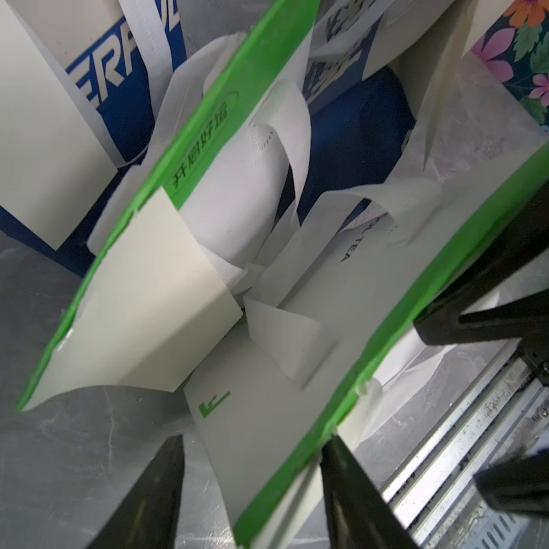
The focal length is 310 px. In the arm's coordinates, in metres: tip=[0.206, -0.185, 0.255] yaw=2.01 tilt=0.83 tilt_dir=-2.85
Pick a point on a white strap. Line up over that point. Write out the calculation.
White strap: pixel (158, 60)
Going straight down, the gripper lands at: (220, 411)
Error right in the picture ≈ -0.064 m
Error up in the picture ≈ 0.239 m
Picture right, in the arm's axes = (cos(yaw), sin(yaw)) = (cos(2.01), sin(2.01)) = (-0.425, 0.905)
Picture up, in the arm's axes = (-sin(yaw), cos(yaw)) = (-0.905, -0.425)
Move = error right * picture right + error up * picture up = -0.064 * (-0.425, 0.905) + 0.239 * (-0.905, -0.425) = (-0.189, -0.159) m
New position = tip + move = (0.206, -0.185) + (-0.189, -0.159) = (0.017, -0.344) m
Length of the move = sqrt((-0.189)^2 + (-0.159)^2) = 0.247 m
Already lined up (within 0.02 m)? 0.247 >= 0.02, so no
